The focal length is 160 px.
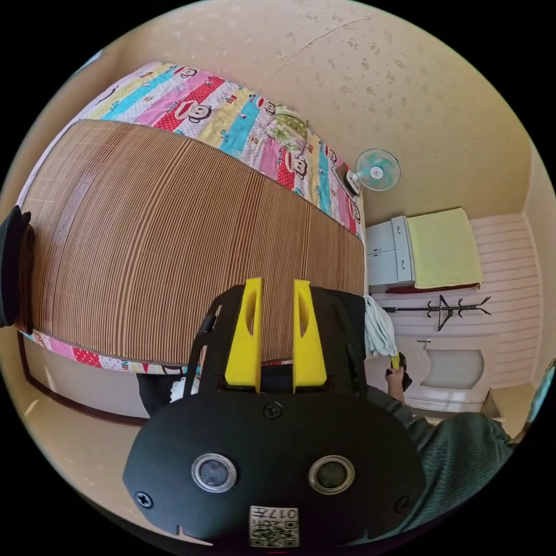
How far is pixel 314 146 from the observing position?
0.868m

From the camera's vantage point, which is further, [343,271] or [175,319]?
[343,271]

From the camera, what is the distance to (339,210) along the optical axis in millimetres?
943

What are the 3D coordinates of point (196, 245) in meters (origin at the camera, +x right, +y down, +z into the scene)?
(-0.250, -0.108, 0.436)

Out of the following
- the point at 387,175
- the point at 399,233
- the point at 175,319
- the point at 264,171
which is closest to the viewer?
the point at 175,319

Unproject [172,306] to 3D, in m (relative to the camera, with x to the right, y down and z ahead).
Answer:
(-0.293, 0.064, 0.383)

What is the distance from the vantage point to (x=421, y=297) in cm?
160.7

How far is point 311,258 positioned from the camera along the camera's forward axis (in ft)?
2.407

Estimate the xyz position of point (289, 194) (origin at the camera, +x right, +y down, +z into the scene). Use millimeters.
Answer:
(39, -399, 679)

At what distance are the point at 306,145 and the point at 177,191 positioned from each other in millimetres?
857

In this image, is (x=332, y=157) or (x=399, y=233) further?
(x=399, y=233)

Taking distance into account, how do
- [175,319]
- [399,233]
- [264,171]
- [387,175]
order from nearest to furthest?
[175,319] → [264,171] → [387,175] → [399,233]

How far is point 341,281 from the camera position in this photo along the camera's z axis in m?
0.869

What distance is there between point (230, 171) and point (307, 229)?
1.370 feet

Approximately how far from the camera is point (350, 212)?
40.73 inches

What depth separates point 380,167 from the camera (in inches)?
32.66

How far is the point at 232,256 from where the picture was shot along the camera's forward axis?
1.668ft

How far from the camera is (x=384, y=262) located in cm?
172.9

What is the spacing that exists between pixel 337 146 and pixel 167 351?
1.602 m

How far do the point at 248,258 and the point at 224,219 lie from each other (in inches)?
6.04

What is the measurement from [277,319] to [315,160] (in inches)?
38.40

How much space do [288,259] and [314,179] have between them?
55.8 cm

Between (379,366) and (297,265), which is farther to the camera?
(379,366)
